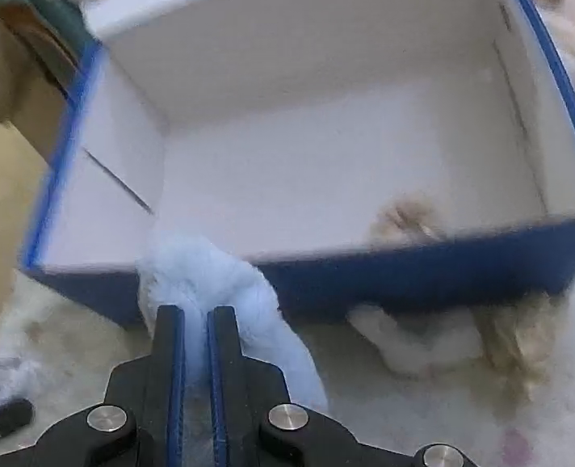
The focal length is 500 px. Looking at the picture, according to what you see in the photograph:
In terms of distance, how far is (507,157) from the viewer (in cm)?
32.9

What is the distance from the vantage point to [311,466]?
2.80 inches

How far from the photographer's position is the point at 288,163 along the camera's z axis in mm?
399

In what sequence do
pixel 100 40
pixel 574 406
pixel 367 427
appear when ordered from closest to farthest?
1. pixel 574 406
2. pixel 367 427
3. pixel 100 40

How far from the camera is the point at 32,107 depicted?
998 millimetres

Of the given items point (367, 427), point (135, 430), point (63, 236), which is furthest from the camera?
point (63, 236)

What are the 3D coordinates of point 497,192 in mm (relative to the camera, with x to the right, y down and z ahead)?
(146, -25, 321)

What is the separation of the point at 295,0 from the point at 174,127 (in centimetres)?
18.6

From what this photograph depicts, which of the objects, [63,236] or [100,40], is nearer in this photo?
[63,236]

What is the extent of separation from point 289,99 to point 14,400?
326mm

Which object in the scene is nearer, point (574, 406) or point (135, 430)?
point (135, 430)

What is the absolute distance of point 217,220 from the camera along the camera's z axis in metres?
0.40

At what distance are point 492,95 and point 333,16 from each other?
139 mm

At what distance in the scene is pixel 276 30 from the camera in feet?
1.24

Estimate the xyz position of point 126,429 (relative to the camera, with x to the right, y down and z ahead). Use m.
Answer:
(-0.026, 0.034, 0.076)

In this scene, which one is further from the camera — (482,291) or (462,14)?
(462,14)

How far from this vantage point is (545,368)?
22.6 centimetres

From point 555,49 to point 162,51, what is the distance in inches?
12.31

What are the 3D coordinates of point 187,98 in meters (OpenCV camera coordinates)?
(-0.092, -0.128, 0.450)

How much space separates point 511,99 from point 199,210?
0.885 ft

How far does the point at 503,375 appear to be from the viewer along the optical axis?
264mm

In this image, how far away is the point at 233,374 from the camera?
0.10m

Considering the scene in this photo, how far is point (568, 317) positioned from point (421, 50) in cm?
24.2
